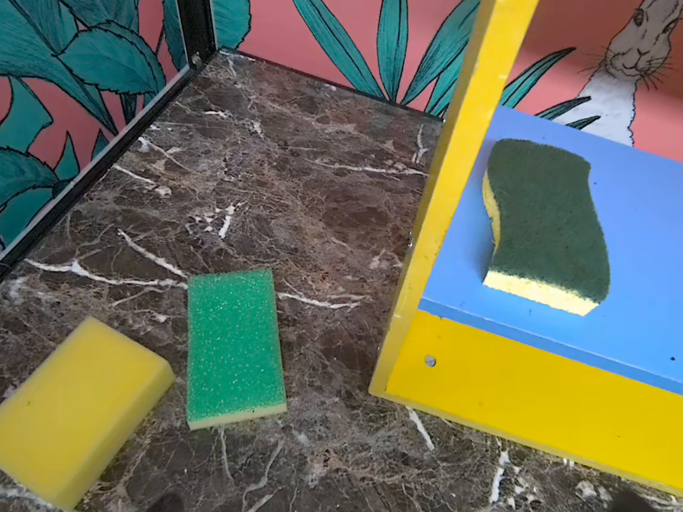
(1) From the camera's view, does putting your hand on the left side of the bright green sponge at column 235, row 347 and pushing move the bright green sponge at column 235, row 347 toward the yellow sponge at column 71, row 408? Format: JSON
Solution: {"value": "no"}
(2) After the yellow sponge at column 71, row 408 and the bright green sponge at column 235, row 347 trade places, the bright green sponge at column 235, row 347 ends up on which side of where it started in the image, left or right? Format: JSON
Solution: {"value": "left"}
